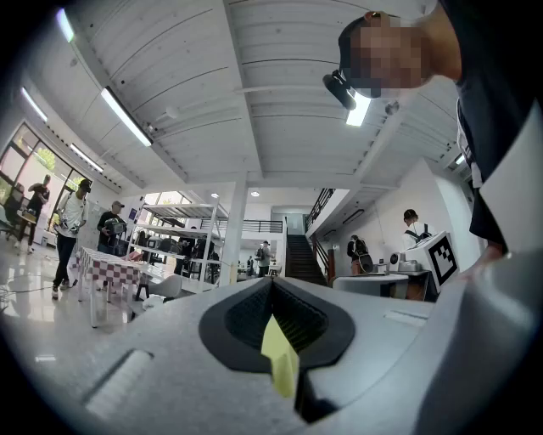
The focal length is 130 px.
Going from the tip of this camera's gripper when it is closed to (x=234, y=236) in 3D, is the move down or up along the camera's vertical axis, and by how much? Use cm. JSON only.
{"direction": "down", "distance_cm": 32.2}

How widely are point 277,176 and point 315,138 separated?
1.130m

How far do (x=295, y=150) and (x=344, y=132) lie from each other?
35.62 inches

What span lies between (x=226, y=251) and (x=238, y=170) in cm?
181.9

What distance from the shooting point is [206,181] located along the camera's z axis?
2.860 meters

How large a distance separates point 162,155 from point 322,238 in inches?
266.72

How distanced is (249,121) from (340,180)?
7.389ft

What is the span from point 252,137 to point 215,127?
70.0 cm

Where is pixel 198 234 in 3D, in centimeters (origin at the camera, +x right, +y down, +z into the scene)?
(-119.8, 30.4, 193.6)

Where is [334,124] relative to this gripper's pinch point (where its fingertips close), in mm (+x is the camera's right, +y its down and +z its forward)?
(973, -1475, 1518)

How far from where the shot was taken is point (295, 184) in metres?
2.754

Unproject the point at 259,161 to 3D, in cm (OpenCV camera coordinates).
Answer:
(-22.9, -99.1, 224.4)

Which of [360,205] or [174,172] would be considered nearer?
[174,172]

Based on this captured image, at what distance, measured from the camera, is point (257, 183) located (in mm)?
2821

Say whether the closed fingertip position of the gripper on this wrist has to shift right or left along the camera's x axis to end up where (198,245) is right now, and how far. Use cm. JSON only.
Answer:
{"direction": "left", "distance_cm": 105.0}

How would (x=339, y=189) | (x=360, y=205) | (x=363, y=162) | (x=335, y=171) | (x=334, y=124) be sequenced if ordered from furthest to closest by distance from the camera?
(x=360, y=205), (x=339, y=189), (x=335, y=171), (x=363, y=162), (x=334, y=124)

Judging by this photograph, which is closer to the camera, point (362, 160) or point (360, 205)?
point (362, 160)

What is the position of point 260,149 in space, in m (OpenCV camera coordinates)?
(-0.217, -1.243, 2.226)

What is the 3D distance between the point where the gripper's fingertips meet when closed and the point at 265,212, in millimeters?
7127

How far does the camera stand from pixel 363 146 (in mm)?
1901

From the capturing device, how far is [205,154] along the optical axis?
2.325 m

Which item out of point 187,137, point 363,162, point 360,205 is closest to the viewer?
point 187,137

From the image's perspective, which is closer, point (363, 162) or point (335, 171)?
point (363, 162)

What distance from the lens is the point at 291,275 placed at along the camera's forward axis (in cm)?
437.6

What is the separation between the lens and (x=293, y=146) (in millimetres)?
2137

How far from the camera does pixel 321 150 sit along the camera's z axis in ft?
7.078

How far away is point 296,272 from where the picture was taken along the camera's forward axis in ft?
14.989
